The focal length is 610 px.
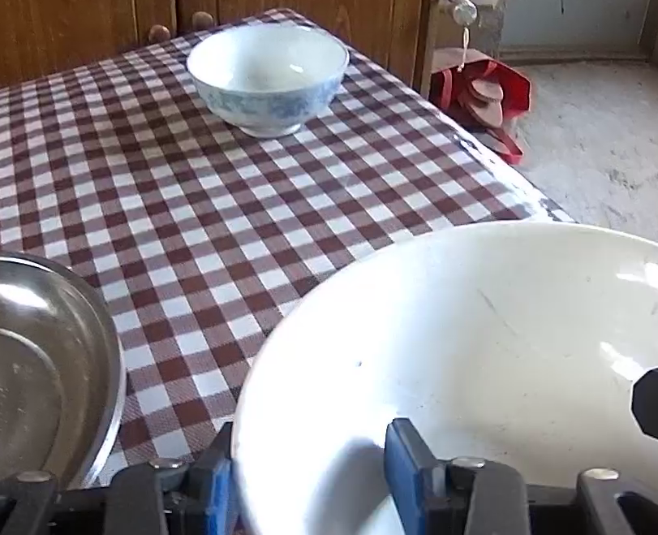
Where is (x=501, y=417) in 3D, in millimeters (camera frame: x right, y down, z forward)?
(54, 46, 180)

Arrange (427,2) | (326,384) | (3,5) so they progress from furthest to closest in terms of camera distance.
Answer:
(427,2) → (3,5) → (326,384)

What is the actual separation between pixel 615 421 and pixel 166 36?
73.0 centimetres

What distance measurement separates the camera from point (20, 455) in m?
0.263

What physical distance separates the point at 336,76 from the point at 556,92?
1.494 metres

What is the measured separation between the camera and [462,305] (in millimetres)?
186

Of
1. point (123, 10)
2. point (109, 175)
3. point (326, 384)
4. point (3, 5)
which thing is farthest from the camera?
point (123, 10)

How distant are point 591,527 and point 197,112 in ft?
1.688

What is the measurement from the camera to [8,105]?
551 millimetres

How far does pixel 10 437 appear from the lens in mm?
270

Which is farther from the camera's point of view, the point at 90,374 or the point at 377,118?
the point at 377,118

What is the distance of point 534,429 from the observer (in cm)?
17.7

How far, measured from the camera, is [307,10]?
32.21 inches

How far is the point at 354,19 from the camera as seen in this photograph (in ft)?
2.805

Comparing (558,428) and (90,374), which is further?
(90,374)

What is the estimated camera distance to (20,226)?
408 millimetres

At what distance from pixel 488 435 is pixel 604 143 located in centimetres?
155.3

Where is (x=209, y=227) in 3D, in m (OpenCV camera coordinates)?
(-0.083, -0.028, 0.415)

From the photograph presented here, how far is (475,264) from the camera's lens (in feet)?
0.613

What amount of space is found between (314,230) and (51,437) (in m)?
0.222

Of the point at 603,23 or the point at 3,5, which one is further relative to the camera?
the point at 603,23

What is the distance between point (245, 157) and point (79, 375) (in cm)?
24.9

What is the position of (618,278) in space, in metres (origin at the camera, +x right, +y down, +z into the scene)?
(0.092, 0.003, 0.176)
